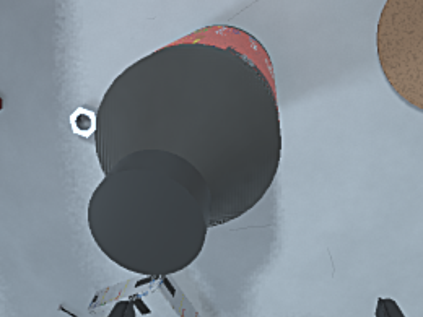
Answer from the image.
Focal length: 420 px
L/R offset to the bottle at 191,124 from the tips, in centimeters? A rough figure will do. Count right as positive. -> -2
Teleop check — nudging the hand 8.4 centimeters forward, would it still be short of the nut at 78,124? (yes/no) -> Yes
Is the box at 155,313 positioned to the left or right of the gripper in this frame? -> left
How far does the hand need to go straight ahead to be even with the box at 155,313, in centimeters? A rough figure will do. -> 15
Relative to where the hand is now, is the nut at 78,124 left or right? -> left
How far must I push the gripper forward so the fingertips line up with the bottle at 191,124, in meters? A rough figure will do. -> 0.02
